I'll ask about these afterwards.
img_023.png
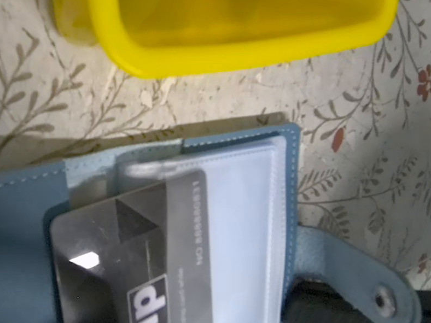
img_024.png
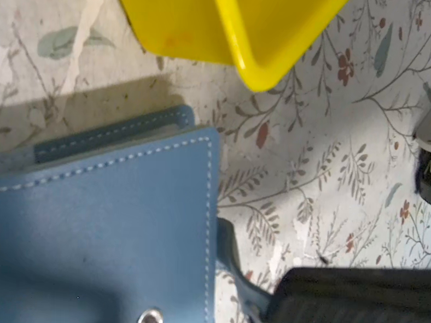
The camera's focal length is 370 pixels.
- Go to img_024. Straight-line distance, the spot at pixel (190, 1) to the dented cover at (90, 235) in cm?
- ~5.4 cm
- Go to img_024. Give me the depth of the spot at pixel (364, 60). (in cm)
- ~24.4 cm
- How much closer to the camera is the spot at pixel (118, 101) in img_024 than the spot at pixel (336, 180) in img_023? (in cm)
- 8.7 cm
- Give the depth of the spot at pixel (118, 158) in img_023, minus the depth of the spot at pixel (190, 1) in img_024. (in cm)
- 2.3 cm
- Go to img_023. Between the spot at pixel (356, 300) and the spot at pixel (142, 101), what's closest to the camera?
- the spot at pixel (142, 101)
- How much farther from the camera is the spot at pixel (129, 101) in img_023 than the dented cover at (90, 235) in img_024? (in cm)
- 2.8 cm
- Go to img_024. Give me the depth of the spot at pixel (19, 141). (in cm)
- ~8.4 cm
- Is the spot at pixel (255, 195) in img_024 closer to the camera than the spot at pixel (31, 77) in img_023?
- no
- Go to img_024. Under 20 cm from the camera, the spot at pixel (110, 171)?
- yes
